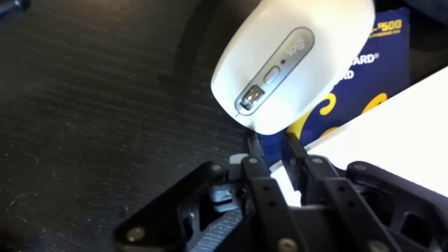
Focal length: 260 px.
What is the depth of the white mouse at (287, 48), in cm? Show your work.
Actual size ≈ 5.7 cm
Edge pixels: (247, 18), (335, 84)
Apparent size = sqrt((335 - 247)^2 + (84 - 18)^2) = 110 px
Depth = focal length * actual size / apparent size = 260 * 5.7 / 110 = 13.5 cm
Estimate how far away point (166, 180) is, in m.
0.193
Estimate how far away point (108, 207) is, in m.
0.202
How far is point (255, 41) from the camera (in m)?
0.133
